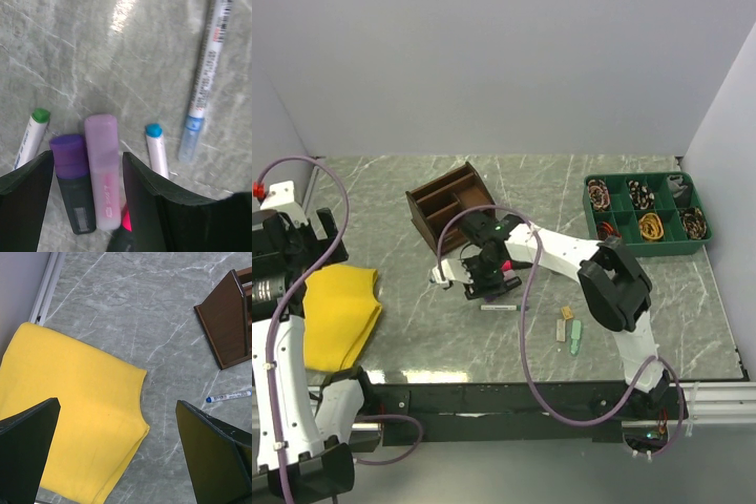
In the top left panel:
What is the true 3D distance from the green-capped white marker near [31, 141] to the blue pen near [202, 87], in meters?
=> The estimated distance from the blue pen near [202, 87] to the green-capped white marker near [31, 141] is 0.130 m.
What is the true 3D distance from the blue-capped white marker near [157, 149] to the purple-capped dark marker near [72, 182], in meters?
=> The estimated distance from the purple-capped dark marker near [72, 182] to the blue-capped white marker near [157, 149] is 0.072 m.
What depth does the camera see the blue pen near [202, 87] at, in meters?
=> The range from the camera to the blue pen near [202, 87] is 0.151 m.
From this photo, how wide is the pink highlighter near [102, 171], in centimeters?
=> A gripper closing on the pink highlighter near [102, 171] needs an opening of about 2.3 cm.
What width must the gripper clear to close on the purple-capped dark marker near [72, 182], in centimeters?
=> To fit around the purple-capped dark marker near [72, 182], the fingers should spread 2.6 cm.
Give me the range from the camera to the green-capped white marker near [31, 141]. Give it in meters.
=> Seen from the camera, the green-capped white marker near [31, 141] lies at a depth of 0.161 m.
